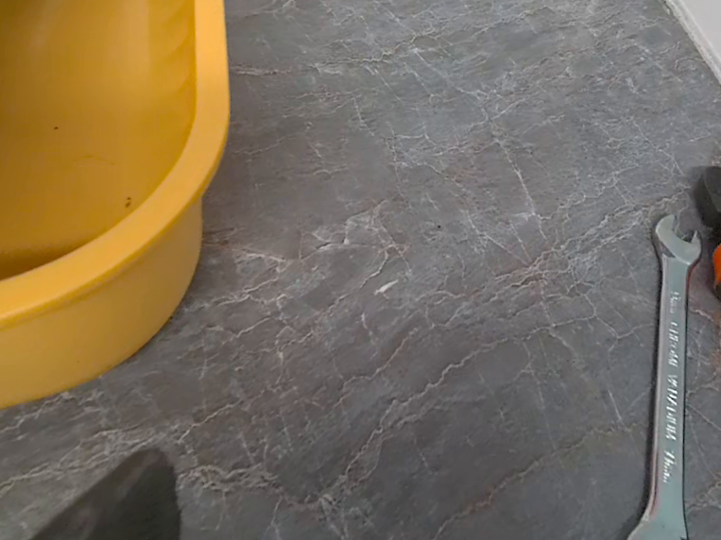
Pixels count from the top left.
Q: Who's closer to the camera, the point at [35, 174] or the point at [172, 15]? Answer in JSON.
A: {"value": "point at [35, 174]"}
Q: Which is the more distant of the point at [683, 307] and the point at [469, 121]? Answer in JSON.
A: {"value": "point at [469, 121]"}
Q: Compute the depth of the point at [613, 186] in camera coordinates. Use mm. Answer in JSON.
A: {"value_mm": 258}
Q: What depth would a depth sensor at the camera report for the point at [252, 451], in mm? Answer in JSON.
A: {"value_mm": 199}
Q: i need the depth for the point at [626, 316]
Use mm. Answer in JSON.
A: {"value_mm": 227}
